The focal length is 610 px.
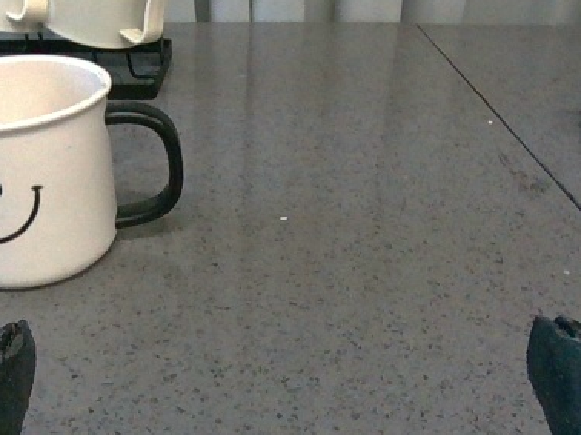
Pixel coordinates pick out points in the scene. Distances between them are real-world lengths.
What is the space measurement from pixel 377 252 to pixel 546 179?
5.59 inches

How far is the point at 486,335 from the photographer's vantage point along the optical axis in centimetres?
27.1

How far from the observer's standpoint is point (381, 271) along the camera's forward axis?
0.304 meters

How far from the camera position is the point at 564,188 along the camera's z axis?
1.269ft

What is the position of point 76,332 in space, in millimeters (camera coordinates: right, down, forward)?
(-92, 50, 255)

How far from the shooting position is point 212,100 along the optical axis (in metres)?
0.486

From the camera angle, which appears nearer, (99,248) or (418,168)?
(99,248)

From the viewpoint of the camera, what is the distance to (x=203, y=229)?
328 mm

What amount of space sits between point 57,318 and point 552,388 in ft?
0.707

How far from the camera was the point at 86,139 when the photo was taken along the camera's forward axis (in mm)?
255

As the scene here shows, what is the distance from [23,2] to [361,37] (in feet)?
1.183

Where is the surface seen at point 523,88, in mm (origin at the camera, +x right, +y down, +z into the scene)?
(193, -109, 536)

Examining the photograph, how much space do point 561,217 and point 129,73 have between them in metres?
0.359

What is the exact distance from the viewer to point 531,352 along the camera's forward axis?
107mm

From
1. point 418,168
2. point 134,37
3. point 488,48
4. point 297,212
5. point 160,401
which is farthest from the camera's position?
point 488,48

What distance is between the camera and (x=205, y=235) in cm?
32.2

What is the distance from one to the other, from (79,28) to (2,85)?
152 mm

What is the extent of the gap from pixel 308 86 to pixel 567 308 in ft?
0.970

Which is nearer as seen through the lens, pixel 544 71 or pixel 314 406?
pixel 314 406

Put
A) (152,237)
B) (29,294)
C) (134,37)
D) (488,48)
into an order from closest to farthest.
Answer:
1. (29,294)
2. (152,237)
3. (134,37)
4. (488,48)

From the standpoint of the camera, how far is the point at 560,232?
0.344m

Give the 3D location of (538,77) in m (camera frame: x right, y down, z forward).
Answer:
(0.215, -0.123, 0.561)

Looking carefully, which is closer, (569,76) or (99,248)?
(99,248)
